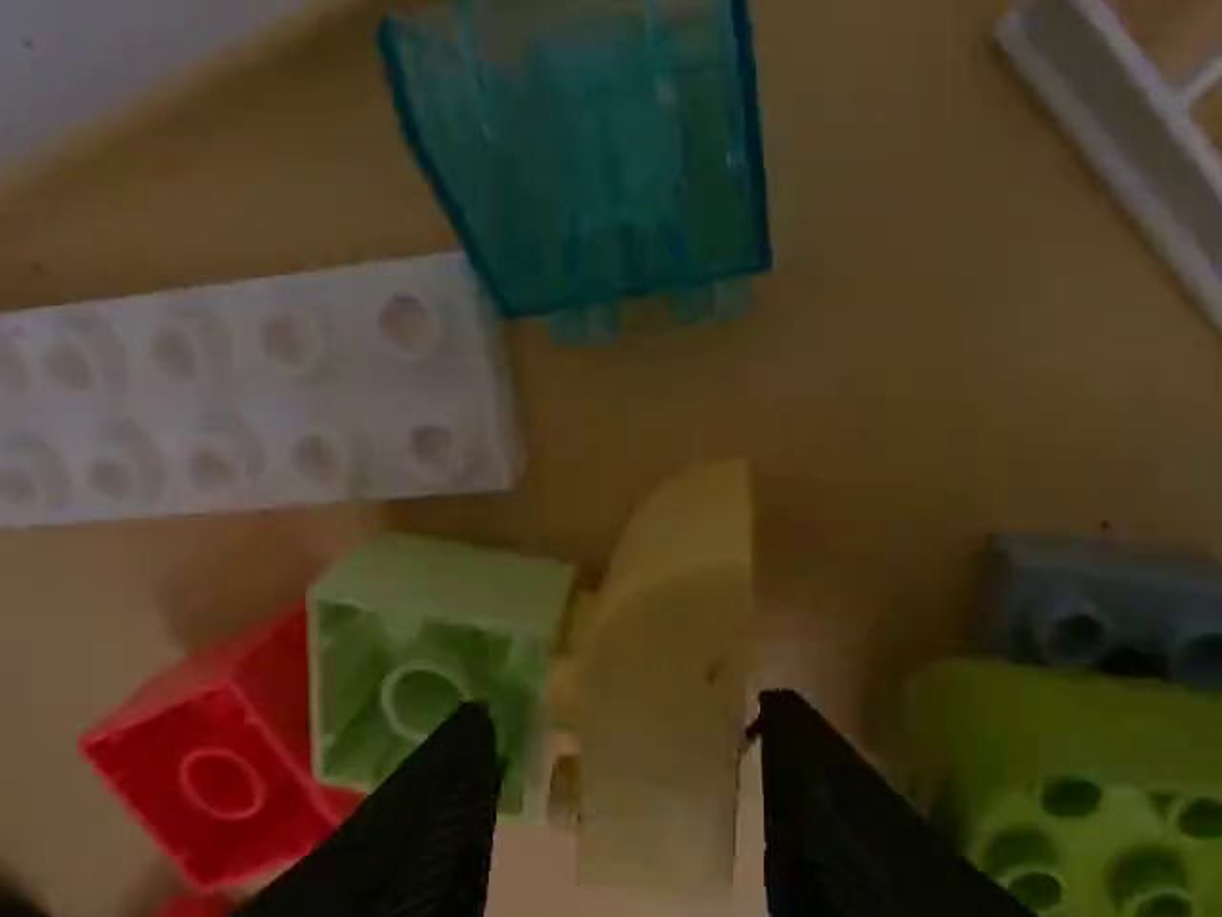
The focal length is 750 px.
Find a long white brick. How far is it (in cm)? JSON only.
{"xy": [249, 392], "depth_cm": 10.7}
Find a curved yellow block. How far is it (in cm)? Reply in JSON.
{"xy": [659, 707], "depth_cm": 8.4}
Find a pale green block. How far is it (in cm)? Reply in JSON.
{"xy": [430, 658], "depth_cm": 9.5}
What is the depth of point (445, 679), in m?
0.097
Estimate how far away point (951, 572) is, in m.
0.109
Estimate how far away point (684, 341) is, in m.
0.103
